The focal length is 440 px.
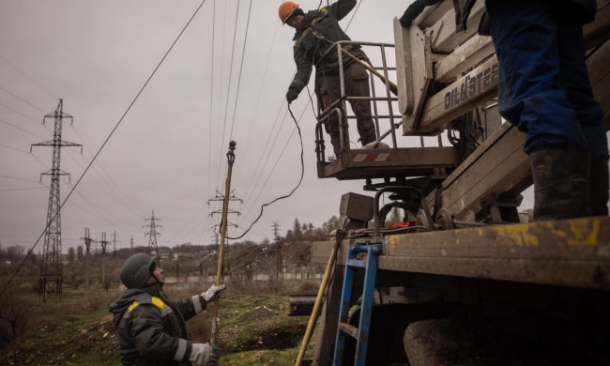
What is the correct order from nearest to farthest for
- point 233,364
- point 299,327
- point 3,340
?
point 233,364, point 299,327, point 3,340

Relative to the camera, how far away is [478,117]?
4707 millimetres

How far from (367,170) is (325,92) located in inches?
68.8

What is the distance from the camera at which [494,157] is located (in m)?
3.13

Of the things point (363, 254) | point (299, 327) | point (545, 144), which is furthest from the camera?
point (299, 327)

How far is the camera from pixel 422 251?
2.01 meters

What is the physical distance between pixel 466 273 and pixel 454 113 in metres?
2.01

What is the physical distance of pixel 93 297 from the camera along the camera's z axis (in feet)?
96.4

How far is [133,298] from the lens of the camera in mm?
3834

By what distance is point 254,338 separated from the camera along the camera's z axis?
11.2 metres

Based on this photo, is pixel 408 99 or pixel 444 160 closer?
pixel 408 99

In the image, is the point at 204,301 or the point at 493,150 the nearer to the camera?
the point at 493,150

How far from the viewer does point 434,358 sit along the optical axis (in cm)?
193

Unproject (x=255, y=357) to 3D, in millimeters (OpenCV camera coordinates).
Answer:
(-1008, 3560, 8930)

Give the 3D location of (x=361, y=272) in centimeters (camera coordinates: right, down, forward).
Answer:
(44, 70, 339)

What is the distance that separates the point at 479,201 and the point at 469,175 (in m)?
0.25

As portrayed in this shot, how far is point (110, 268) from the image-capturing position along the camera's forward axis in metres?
72.1

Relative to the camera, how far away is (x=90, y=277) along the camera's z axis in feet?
195

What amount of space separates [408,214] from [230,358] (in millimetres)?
6542

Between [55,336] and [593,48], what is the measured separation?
18726 millimetres

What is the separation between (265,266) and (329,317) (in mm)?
56630

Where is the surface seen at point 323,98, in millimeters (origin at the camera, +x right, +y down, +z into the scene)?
(253, -1173, 6031)

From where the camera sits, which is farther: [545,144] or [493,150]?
[493,150]
